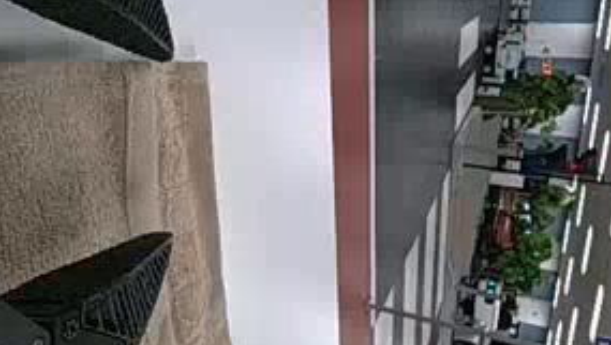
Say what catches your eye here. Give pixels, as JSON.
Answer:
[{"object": "towel", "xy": [39, 159]}]

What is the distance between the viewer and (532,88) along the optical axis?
27.562ft

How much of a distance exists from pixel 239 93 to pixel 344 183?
2.660 meters

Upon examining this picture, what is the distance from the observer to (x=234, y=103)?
0.936ft

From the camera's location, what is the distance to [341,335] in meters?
3.301

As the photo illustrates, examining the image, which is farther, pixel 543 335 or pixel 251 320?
pixel 543 335

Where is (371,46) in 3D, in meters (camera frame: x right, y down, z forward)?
(0.438, -0.831, 2.987)

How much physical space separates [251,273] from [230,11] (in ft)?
0.578

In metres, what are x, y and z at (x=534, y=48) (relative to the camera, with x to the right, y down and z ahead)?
(6.934, -3.752, 13.301)

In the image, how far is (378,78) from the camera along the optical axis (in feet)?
10.506

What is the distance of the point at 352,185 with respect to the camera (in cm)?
305.8

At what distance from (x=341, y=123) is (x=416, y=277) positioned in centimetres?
295.8

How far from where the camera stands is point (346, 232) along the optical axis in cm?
308.2

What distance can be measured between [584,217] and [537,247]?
1.604 metres

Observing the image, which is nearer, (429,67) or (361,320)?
(361,320)

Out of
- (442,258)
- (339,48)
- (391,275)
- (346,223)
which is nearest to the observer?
(339,48)

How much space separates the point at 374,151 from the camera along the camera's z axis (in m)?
3.296

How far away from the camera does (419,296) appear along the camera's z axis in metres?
5.335
